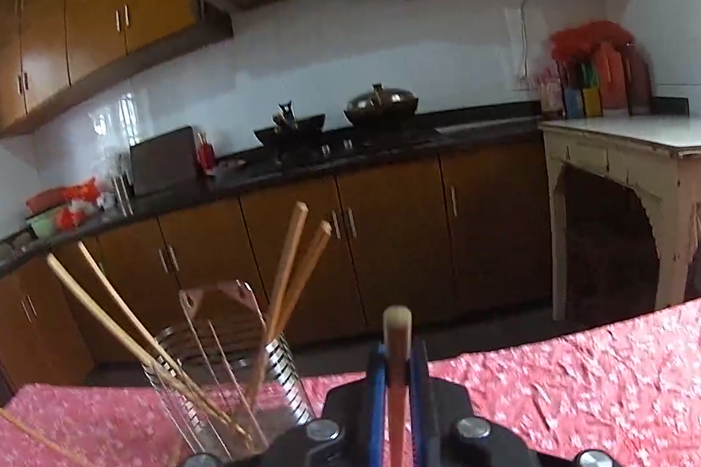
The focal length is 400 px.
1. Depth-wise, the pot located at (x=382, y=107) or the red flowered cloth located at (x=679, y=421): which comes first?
The red flowered cloth.
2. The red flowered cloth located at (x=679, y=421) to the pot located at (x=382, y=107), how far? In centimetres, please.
About 144.6 cm.
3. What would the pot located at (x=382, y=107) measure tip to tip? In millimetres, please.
About 284 mm.
